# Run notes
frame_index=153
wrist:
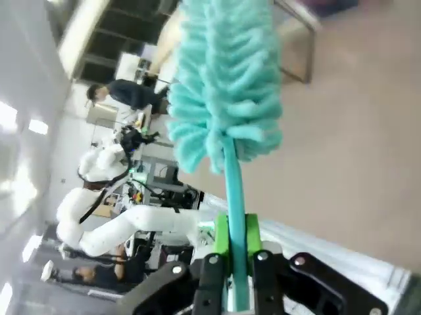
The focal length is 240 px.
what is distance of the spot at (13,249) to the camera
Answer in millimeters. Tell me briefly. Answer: That's 2792 mm.
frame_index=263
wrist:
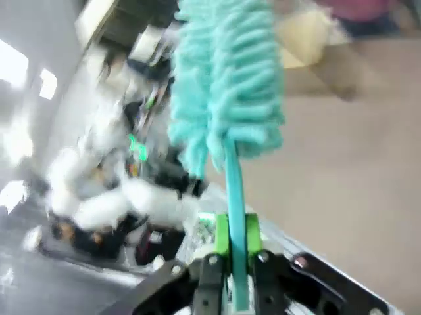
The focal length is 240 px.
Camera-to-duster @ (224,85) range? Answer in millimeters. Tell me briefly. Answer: About 150 mm from the camera.
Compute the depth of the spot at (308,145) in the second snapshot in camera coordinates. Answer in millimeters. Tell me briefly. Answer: 599 mm, roughly.
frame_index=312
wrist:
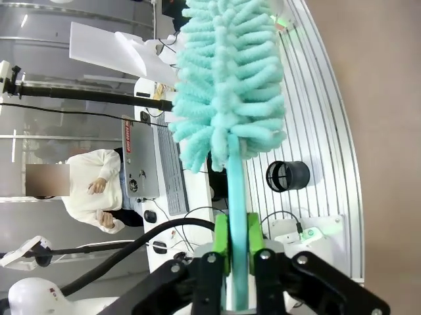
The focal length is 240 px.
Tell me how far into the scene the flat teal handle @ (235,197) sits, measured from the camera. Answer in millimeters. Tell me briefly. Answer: The camera is 134 mm from the flat teal handle @ (235,197).
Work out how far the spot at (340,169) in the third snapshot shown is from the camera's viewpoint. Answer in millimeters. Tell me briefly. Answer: Maybe 521 mm.
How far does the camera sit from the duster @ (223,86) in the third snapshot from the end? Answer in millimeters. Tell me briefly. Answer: Around 146 mm.
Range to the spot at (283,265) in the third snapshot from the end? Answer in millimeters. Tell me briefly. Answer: Its depth is about 99 mm.
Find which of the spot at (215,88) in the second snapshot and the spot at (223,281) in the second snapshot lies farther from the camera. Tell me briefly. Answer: The spot at (215,88) in the second snapshot is deeper.
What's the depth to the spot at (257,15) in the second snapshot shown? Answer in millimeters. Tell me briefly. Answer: Looks like 149 mm.
